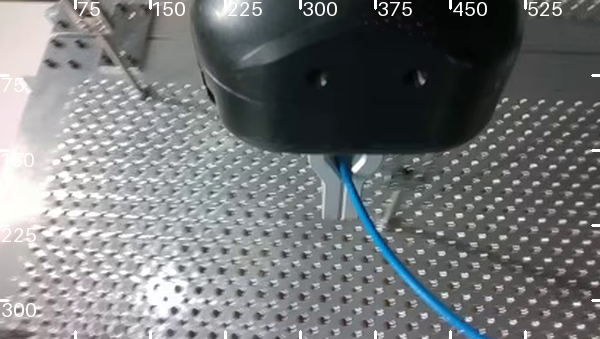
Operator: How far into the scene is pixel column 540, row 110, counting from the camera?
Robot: 48.8 cm
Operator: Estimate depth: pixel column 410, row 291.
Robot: 41.5 cm
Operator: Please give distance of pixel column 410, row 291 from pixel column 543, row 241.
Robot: 14.0 cm
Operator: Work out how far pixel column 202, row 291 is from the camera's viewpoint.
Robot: 42.6 cm
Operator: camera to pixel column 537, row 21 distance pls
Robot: 53.9 cm
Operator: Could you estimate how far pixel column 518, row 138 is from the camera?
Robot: 47.5 cm
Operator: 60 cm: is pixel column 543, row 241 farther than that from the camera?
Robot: no
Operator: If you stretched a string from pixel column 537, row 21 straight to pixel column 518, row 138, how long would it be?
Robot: 16.8 cm
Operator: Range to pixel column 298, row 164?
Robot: 47.7 cm
